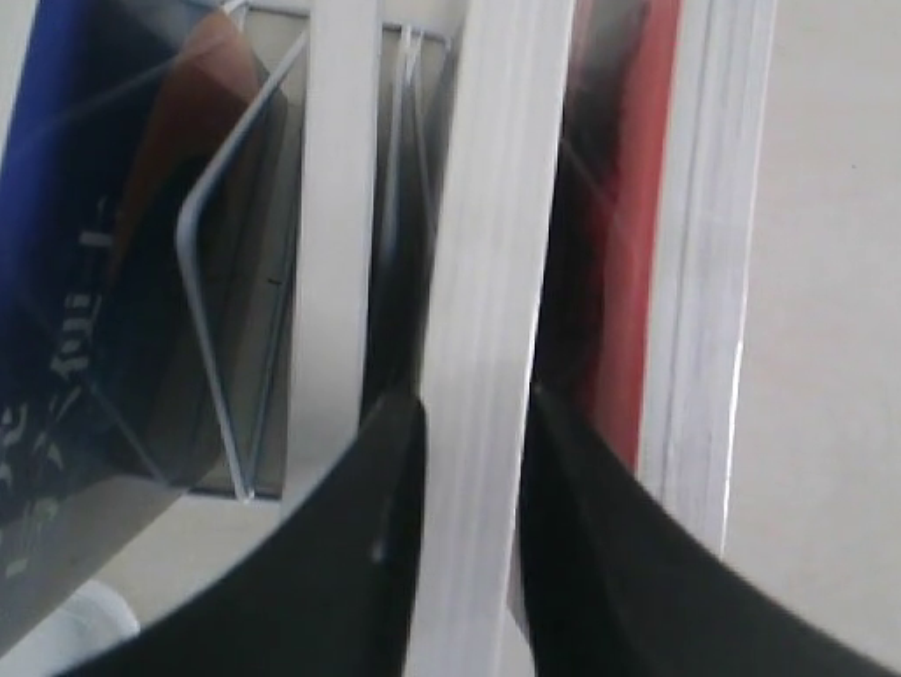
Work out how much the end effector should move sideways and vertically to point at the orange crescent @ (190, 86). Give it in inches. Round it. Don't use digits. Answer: Left: three inches / up: one inch
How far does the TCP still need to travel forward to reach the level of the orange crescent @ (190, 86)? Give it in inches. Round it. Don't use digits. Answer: Four inches
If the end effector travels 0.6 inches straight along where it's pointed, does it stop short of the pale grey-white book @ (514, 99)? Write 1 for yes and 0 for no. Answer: 1
